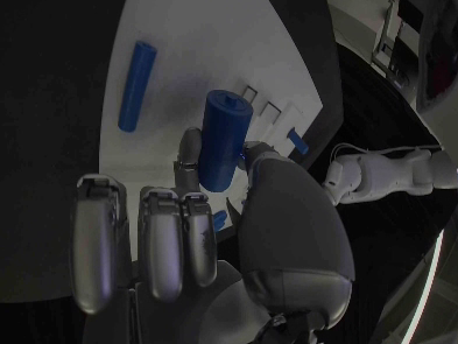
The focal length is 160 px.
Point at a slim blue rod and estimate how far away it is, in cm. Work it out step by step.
Position in the image: (134, 85)
Endpoints: (123, 131), (147, 43)
Apparent size = sqrt((147 - 123)^2 + (131 - 43)^2) = 91 px
True size: about 5.0 cm
Depth = focal length * true size / apparent size = 160 * 5.0 / 91 = 8.8 cm
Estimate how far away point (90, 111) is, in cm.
9.2
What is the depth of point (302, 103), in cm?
24.5
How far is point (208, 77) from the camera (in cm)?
12.7
